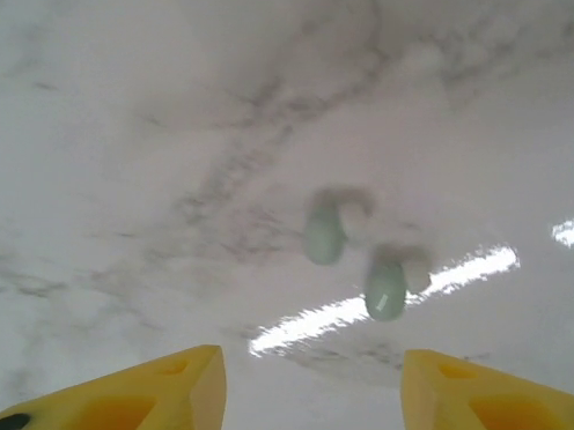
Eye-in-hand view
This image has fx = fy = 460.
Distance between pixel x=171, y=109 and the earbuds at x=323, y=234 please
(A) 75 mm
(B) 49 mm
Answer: A
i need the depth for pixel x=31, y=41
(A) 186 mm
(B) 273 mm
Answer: A
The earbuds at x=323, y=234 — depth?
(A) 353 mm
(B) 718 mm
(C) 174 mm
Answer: C
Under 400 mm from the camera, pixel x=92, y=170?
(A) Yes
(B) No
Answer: A
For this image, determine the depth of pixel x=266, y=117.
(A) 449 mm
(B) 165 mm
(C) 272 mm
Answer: B
